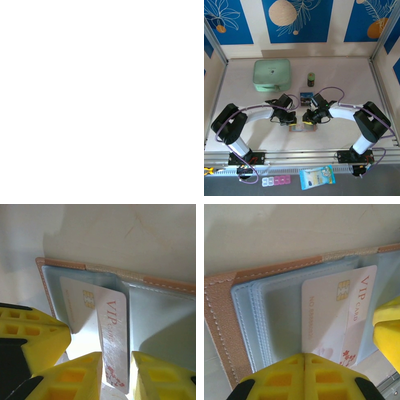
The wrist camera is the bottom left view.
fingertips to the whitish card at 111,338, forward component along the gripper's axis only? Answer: Around 14 millimeters forward.
